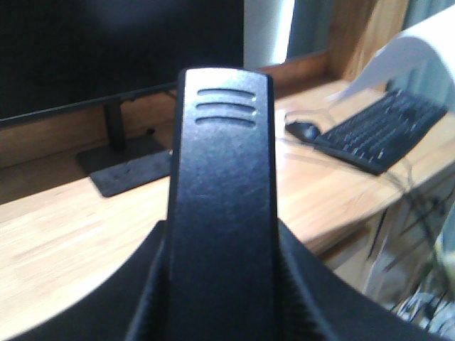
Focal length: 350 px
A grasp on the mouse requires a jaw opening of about 4.4 centimeters.
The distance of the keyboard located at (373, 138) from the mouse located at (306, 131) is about 14.0 centimeters.
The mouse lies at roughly 79.0 centimeters from the camera.
